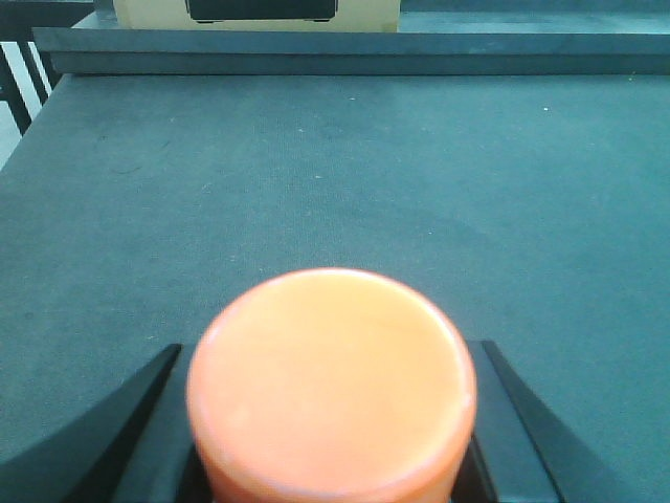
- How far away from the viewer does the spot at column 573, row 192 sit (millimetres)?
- 673 mm
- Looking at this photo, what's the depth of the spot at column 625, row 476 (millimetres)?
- 399 mm
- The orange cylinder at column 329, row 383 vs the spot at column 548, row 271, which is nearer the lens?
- the orange cylinder at column 329, row 383
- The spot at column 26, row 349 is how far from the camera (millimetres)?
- 480 mm
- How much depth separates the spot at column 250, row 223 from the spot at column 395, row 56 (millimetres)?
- 242 mm
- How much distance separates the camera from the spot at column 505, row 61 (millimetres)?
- 876 mm
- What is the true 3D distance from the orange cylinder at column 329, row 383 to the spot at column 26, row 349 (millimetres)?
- 490 mm
